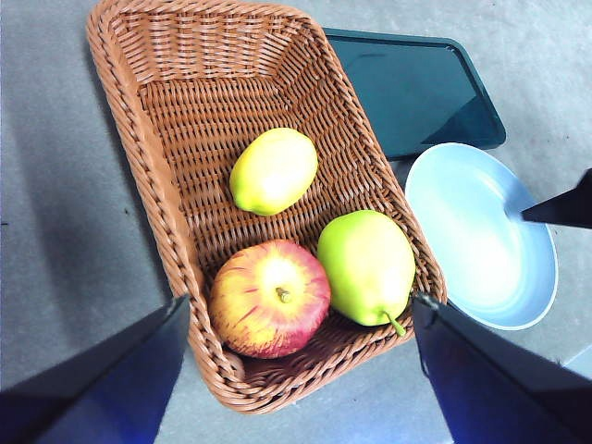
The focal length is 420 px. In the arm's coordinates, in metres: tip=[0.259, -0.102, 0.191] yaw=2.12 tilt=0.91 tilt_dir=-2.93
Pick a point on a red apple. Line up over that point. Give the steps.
Red apple: at (269, 298)
Where the gripper would land: (196, 379)
Error right in the picture ~ 0.023 m
Error up in the picture ~ 0.035 m
Picture right, in the arm's axes = (cos(yaw), sin(yaw)) = (cos(2.12), sin(2.12)) = (-0.522, 0.853)
Picture up, in the arm's axes = (-sin(yaw), cos(yaw)) = (-0.853, -0.522)
Move = error right * picture right + error up * picture up = 0.023 * (-0.522, 0.853) + 0.035 * (-0.853, -0.522) = (-0.042, 0.001) m
Goal = tip + move = (0.259, -0.102) + (-0.042, 0.001) = (0.217, -0.101) m
Length of the move = sqrt((-0.042)**2 + 0.001**2) = 0.042 m
Lined up before the move (within 0.02 m)? 0.042 >= 0.02, so no
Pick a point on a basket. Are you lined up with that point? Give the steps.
Basket: at (140, 139)
Where the gripper would land: (196, 379)
Error right in the picture ~ -0.062 m
Error up in the picture ~ 0.130 m
Picture right, in the arm's axes = (cos(yaw), sin(yaw)) = (cos(2.12), sin(2.12)) = (-0.522, 0.853)
Picture up, in the arm's axes = (-sin(yaw), cos(yaw)) = (-0.853, -0.522)
Move = error right * picture right + error up * picture up = -0.062 * (-0.522, 0.853) + 0.130 * (-0.853, -0.522) = (-0.079, -0.121) m
Goal = tip + move = (0.259, -0.102) + (-0.079, -0.121) = (0.180, -0.223) m
Length of the move = sqrt((-0.079)**2 + (-0.121)**2) = 0.145 m
Lined up (within 0.02 m)? 0.145 >= 0.02, so no
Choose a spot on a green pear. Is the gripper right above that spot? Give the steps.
Green pear: at (367, 264)
Where the gripper would land: (196, 379)
Error right in the picture ~ 0.090 m
Error up in the picture ~ 0.067 m
Picture right, in the arm's axes = (cos(yaw), sin(yaw)) = (cos(2.12), sin(2.12)) = (-0.522, 0.853)
Picture up, in the arm's axes = (-sin(yaw), cos(yaw)) = (-0.853, -0.522)
Move = error right * picture right + error up * picture up = 0.090 * (-0.522, 0.853) + 0.067 * (-0.853, -0.522) = (-0.104, 0.042) m
Goal = tip + move = (0.259, -0.102) + (-0.104, 0.042) = (0.155, -0.060) m
Length of the move = sqrt((-0.104)**2 + 0.042**2) = 0.112 m
Lined up (within 0.02 m)? 0.112 >= 0.02, so no
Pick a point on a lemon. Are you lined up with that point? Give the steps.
Lemon: at (275, 170)
Where the gripper would land: (196, 379)
Error right in the picture ~ 0.028 m
Error up in the picture ~ 0.133 m
Picture right, in the arm's axes = (cos(yaw), sin(yaw)) = (cos(2.12), sin(2.12)) = (-0.522, 0.853)
Picture up, in the arm's axes = (-sin(yaw), cos(yaw)) = (-0.853, -0.522)
Move = error right * picture right + error up * picture up = 0.028 * (-0.522, 0.853) + 0.133 * (-0.853, -0.522) = (-0.128, -0.046) m
Goal = tip + move = (0.259, -0.102) + (-0.128, -0.046) = (0.131, -0.148) m
Length of the move = sqrt((-0.128)**2 + (-0.046)**2) = 0.136 m
Lined up (within 0.02 m)? 0.136 >= 0.02, so no
